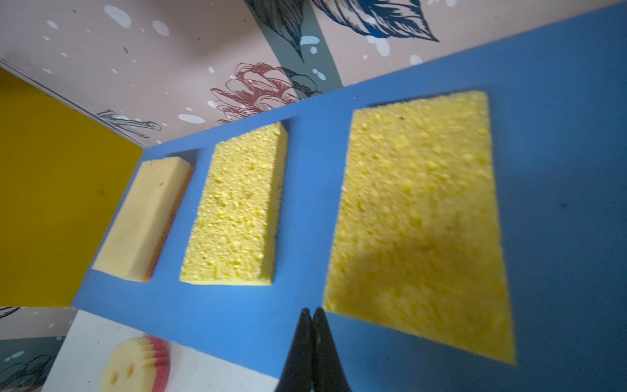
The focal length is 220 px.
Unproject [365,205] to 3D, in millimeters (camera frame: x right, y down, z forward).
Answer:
(30, 7, 125)

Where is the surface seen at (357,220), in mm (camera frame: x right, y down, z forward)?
(25, 14, 123)

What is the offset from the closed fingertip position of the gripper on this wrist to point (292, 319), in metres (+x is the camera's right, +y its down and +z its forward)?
(-0.011, 0.021, 0.038)

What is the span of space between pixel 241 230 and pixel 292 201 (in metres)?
0.041

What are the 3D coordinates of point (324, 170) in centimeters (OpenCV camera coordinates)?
(0.9, -1.5, 16.4)

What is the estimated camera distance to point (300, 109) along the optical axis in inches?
8.02

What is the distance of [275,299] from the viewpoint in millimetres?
142

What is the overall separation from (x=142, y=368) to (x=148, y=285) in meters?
0.199

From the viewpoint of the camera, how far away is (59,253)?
0.245 m

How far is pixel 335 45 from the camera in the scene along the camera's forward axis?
1.063 ft

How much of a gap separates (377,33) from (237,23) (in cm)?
20.0

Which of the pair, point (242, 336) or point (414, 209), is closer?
point (414, 209)

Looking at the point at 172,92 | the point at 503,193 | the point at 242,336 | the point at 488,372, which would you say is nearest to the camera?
the point at 488,372

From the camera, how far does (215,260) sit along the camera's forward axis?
0.157 meters

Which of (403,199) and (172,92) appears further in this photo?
(172,92)

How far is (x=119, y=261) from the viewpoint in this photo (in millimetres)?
202

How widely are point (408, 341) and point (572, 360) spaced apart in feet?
0.186

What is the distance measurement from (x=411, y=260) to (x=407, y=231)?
1.3 centimetres

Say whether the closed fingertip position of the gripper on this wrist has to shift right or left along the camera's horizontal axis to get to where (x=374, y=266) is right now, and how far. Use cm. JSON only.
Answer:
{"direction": "right", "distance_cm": 3.2}

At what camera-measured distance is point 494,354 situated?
82mm

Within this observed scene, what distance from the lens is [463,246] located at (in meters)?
0.097

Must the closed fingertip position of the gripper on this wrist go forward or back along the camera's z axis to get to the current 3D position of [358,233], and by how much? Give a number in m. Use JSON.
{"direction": "forward", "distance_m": 0.026}

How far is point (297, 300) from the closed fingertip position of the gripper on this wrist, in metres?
0.044

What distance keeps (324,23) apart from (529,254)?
32.8 cm

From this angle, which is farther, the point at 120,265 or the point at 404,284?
the point at 120,265

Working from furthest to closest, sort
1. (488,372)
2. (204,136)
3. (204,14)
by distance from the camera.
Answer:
1. (204,14)
2. (204,136)
3. (488,372)

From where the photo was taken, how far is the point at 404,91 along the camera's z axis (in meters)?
0.161
